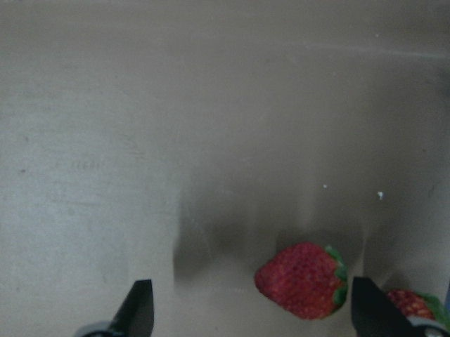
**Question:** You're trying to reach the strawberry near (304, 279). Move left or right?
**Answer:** Right

